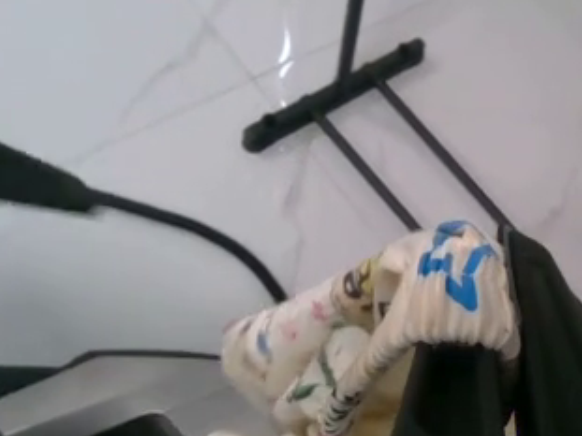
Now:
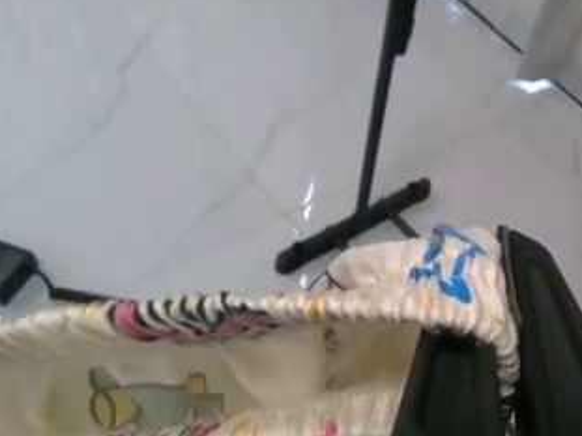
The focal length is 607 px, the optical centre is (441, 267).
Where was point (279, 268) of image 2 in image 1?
[248, 145]
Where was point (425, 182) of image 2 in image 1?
[418, 44]
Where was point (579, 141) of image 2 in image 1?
out of view
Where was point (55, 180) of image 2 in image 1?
out of view
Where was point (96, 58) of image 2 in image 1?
out of view
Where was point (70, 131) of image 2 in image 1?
out of view
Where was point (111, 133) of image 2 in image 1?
out of view
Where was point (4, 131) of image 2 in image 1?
out of view
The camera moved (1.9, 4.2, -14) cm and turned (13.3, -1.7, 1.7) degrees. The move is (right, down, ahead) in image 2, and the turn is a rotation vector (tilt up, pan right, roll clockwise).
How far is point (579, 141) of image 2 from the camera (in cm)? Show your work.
Match in image 1: out of view, so can't triangulate
Depth ≈ 162.0 cm
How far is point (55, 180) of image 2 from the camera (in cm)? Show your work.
Match in image 1: out of view, so can't triangulate
Depth ≈ 118.2 cm
